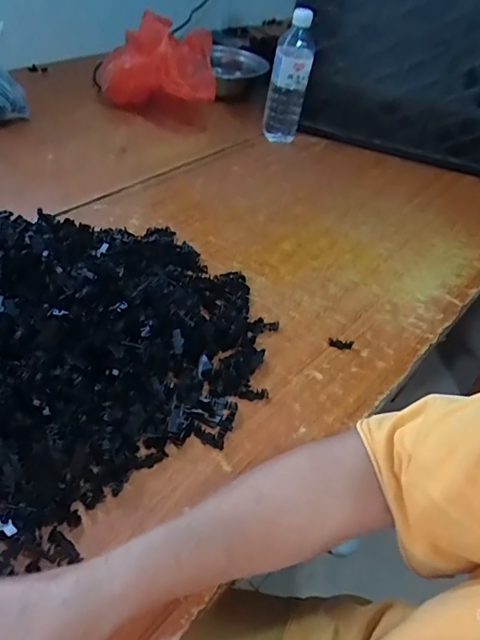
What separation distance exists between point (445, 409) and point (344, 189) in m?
0.593

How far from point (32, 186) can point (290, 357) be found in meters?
0.513

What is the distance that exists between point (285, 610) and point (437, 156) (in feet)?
2.914

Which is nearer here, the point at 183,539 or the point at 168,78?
the point at 183,539

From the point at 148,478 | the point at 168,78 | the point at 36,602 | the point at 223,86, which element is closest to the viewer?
the point at 36,602

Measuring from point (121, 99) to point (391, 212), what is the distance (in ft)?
1.829

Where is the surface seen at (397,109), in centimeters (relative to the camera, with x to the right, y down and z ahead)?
(31.0, -41.5, 97.6)

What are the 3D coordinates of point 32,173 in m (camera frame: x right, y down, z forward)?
(-0.344, -0.243, 0.780)

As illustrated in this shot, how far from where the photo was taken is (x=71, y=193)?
765 mm

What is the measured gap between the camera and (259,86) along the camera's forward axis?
3.616 ft

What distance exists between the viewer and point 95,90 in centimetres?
100.2

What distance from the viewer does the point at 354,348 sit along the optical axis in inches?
22.61

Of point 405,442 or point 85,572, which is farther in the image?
point 405,442

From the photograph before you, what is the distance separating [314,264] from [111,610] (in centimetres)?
52.2

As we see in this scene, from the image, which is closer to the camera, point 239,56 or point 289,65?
point 289,65

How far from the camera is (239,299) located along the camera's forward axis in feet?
1.958

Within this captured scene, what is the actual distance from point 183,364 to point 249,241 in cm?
25.5

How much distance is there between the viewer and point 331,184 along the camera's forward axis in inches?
32.94

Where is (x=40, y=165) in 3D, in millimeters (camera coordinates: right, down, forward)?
(-336, -260, 795)

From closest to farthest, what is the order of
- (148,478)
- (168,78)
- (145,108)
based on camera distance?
(148,478) < (168,78) < (145,108)

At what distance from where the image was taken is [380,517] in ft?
1.113

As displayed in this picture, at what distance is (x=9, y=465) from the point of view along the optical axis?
0.378 meters

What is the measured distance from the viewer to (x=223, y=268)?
0.642 meters
